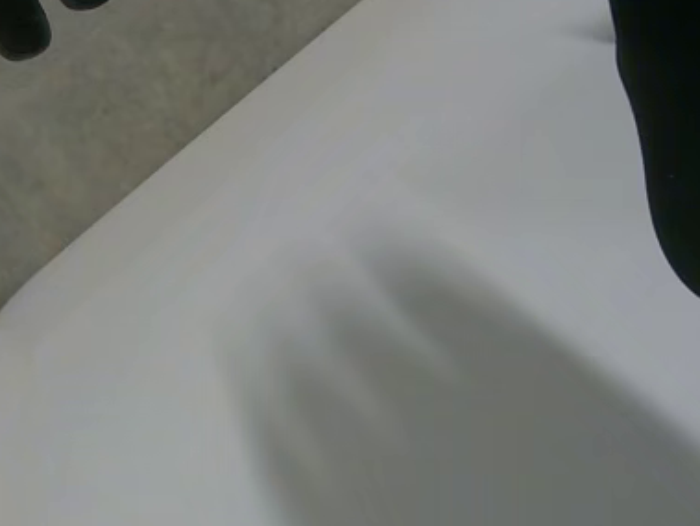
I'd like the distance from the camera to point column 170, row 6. 577mm
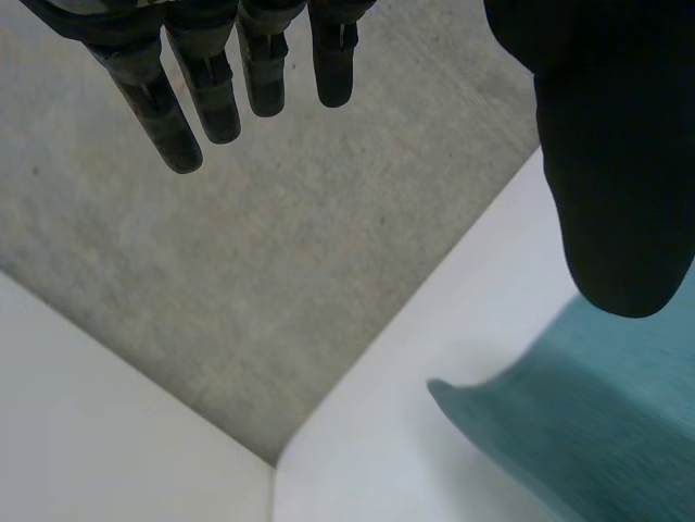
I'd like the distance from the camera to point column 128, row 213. 536mm
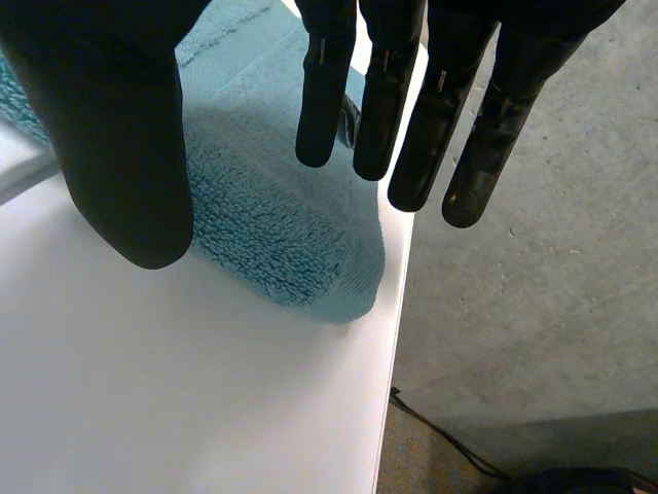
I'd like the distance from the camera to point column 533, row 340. 868mm
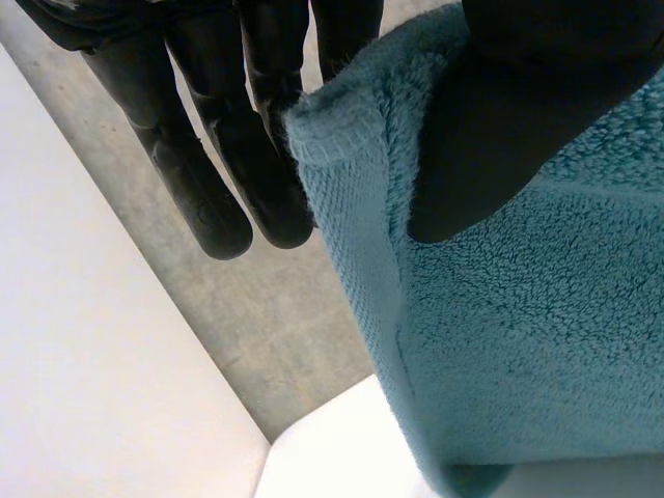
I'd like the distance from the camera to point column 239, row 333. 647mm
